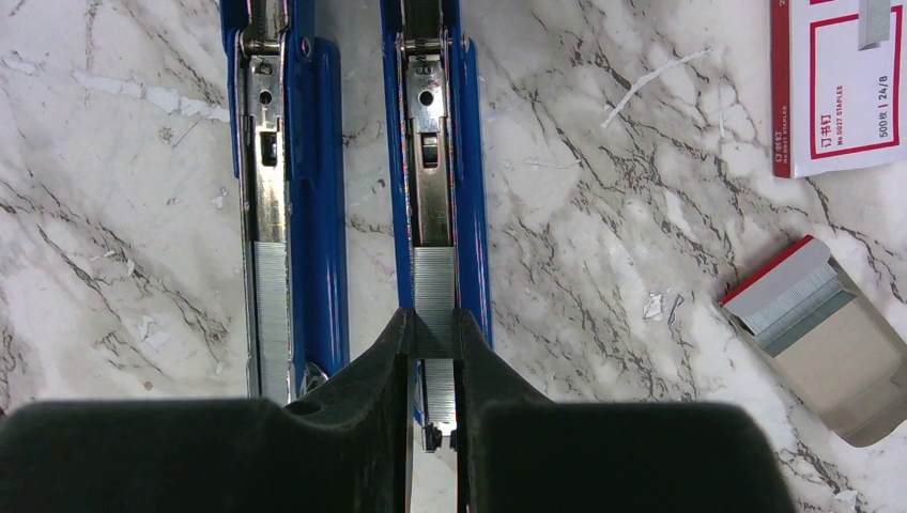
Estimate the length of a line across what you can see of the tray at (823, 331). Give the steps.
Actual size ~ 4.2 cm
Opposite edges: (785, 383), (875, 307)
Apparent size = sqrt((875 - 785)**2 + (383 - 307)**2) = 118 px
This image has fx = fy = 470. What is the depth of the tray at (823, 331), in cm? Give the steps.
Distance = focal length * actual size / apparent size = 470 * 4.2 / 118 = 16.7 cm
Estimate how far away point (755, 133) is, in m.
0.16
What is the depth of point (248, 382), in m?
0.17
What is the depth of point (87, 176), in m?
0.18
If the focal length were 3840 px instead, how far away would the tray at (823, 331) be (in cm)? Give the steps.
Distance = focal length * actual size / apparent size = 3840 * 4.2 / 118 = 136.7 cm
